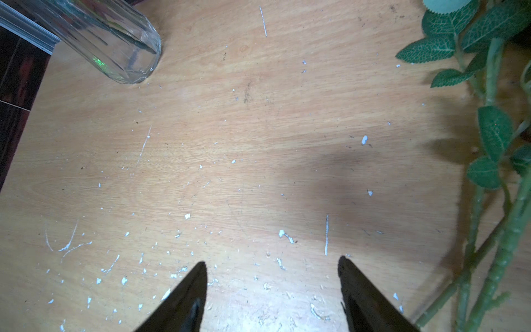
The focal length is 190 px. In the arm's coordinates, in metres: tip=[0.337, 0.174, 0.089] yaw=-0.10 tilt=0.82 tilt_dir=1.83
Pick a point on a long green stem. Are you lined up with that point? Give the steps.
Long green stem: pixel (467, 286)
Spot straight below the gripper: (301, 250)
Error right in the picture ~ 0.112 m
Error up in the picture ~ -0.015 m
Picture right, in the arm's axes = (cos(yaw), sin(yaw)) = (cos(-0.10), sin(-0.10)) = (0.995, -0.100)
Picture up, in the arm's axes = (-sin(yaw), cos(yaw)) = (0.100, 0.995)
Move = error right * picture right + error up * picture up = 0.112 * (0.995, -0.100) + (-0.015) * (0.100, 0.995) = (0.110, -0.026) m
Target = tip + move = (0.337, 0.174) + (0.110, -0.026) = (0.447, 0.148) m
Distance to move = sqrt(0.110**2 + (-0.026)**2) = 0.113 m
Lined up (within 0.02 m)? 0.113 >= 0.02, so no
